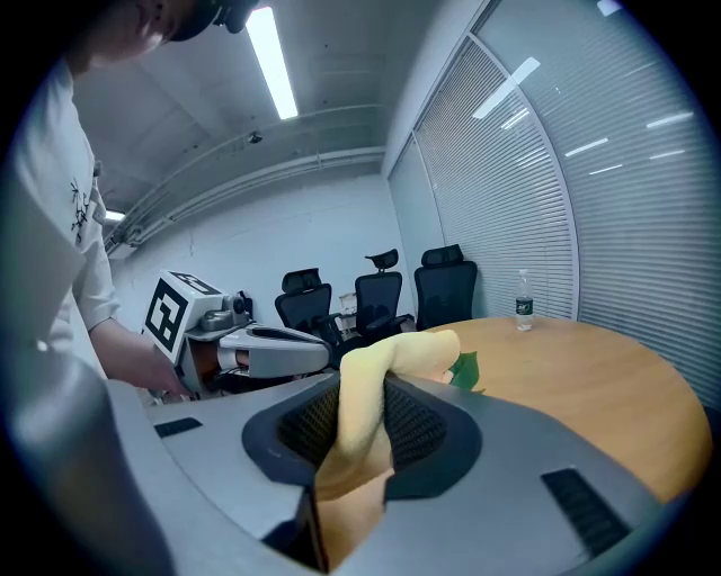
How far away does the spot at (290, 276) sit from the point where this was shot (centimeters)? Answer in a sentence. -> The spot at (290, 276) has a depth from the camera of 128cm.
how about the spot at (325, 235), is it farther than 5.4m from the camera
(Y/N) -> N.
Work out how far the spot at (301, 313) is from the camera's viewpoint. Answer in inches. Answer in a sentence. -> Along the camera's viewing axis, the spot at (301, 313) is 55in out.
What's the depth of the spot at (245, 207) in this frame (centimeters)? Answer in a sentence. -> From where the picture was taken, the spot at (245, 207) is about 253cm away.
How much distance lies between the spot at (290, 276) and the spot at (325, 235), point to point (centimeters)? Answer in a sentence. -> As the crow flies, the spot at (290, 276) to the spot at (325, 235) is 158cm.
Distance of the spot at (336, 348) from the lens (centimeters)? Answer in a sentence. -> The z-distance from the camera to the spot at (336, 348) is 148cm.
